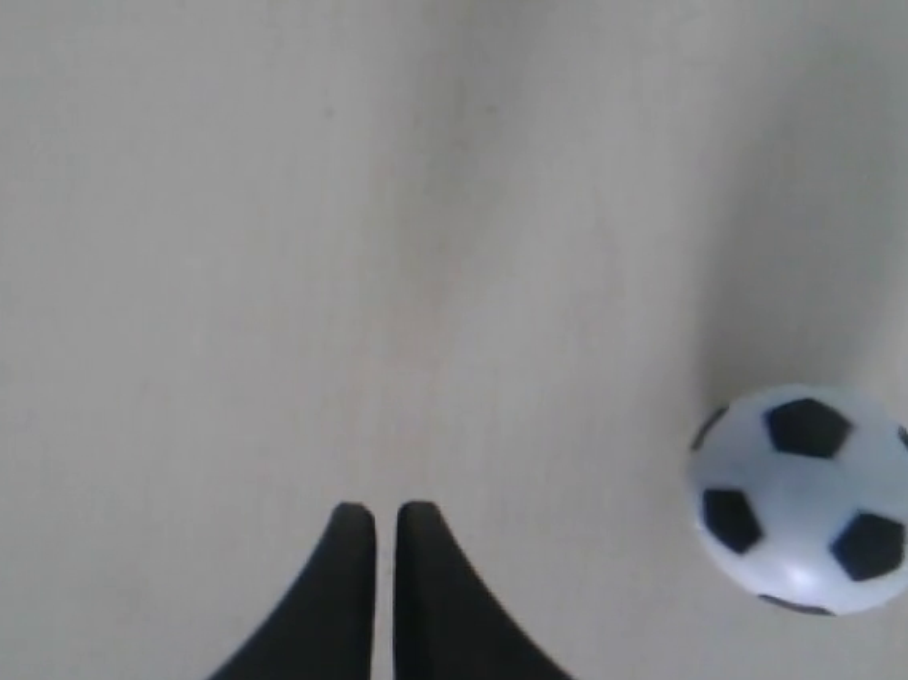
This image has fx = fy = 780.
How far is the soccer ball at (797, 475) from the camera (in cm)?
11.5
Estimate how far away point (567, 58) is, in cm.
13.3
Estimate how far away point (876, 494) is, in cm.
10.9
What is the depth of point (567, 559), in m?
0.146
